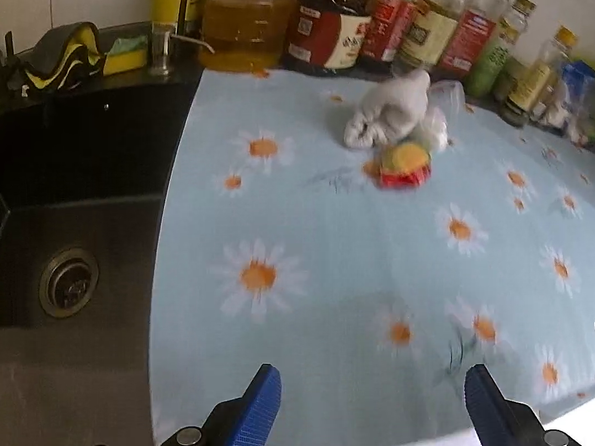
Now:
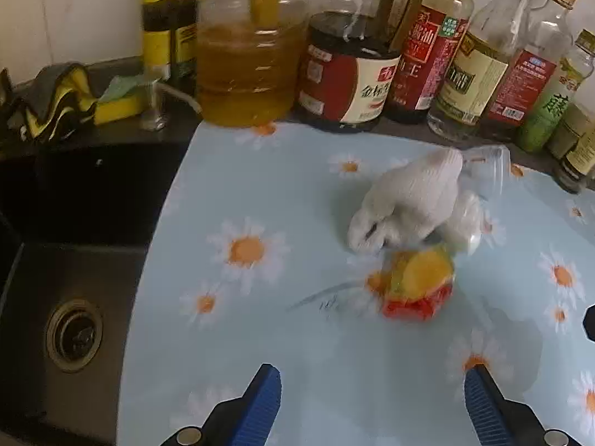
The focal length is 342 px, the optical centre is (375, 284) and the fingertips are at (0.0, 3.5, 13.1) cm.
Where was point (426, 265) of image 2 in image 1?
[409, 152]
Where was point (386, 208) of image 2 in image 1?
[375, 109]
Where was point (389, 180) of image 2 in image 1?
[376, 90]
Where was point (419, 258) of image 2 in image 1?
[402, 148]
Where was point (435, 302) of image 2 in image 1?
[420, 177]
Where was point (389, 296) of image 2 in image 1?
[383, 172]
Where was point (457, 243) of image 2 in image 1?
[430, 140]
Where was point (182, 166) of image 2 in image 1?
[196, 97]
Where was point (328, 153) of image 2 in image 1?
[315, 90]
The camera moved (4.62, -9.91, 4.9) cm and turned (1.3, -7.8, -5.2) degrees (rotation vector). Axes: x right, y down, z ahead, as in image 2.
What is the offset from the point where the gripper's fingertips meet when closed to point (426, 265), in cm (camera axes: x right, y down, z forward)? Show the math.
Same point in image 1: (409, 152)
Lens distortion: too large to triangulate
Estimated depth ≈ 25.4 cm
Right of the camera = (x − centre x) × depth / focal length = (426 − 375) × 25.4 / 342 = 3.8 cm
Down from the camera = (y − centre y) × depth / focal length = (265 − 284) × 25.4 / 342 = -1.4 cm
Offset = (right, down, depth) − fingertips = (3.8, -1.4, 25.4) − (0.0, 3.5, 13.1) = (3.8, -4.9, 12.3) cm
Would the fingertips close on that exact spot? no
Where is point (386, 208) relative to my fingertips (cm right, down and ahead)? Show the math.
Same point in image 1: (375, 109)
Lens distortion: too large to triangulate
Estimated depth ≈ 24.1 cm
Right of the camera = (x − centre x) × depth / focal length = (386 − 375) × 24.1 / 342 = 0.8 cm
Down from the camera = (y − centre y) × depth / focal length = (208 − 284) × 24.1 / 342 = -5.4 cm
Offset = (right, down, depth) − fingertips = (0.8, -5.4, 24.1) − (0.0, 3.5, 13.1) = (0.8, -8.9, 11.0) cm
Would the fingertips close on that exact spot? no
